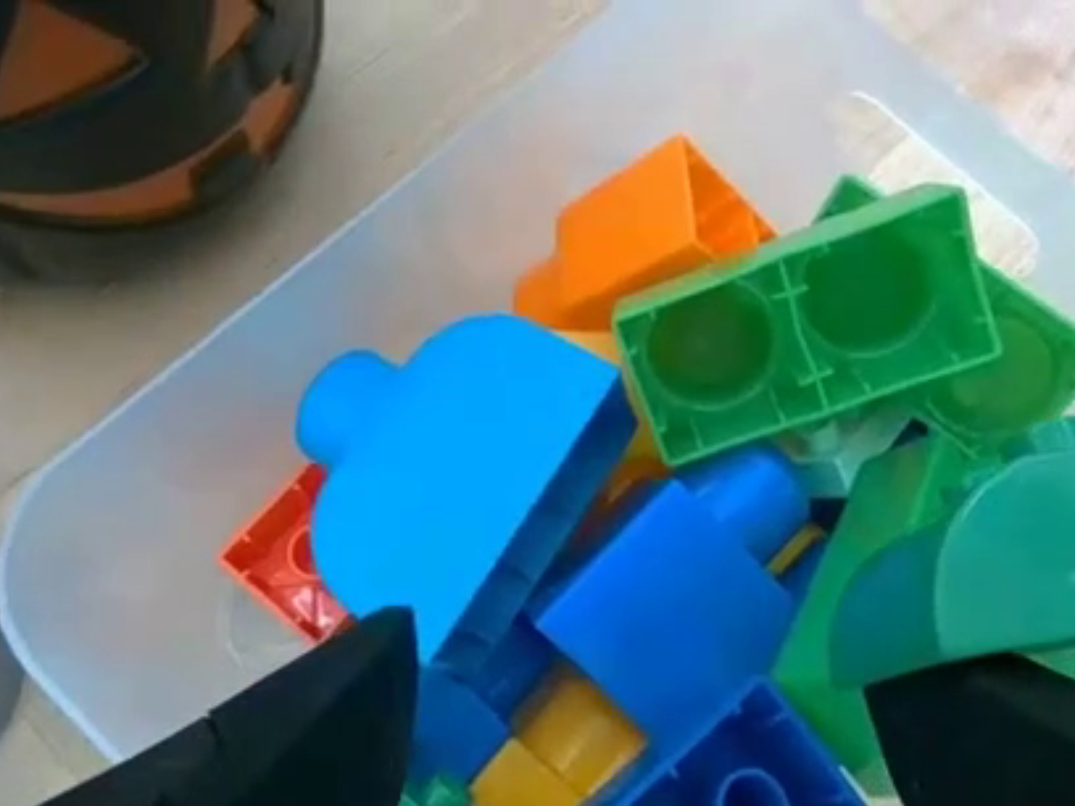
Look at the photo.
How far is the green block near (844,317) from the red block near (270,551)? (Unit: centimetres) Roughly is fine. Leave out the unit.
13

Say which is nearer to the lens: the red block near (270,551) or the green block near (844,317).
green block

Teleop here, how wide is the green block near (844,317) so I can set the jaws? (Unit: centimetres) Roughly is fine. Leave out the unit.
3

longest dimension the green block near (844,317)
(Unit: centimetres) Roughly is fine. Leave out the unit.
6

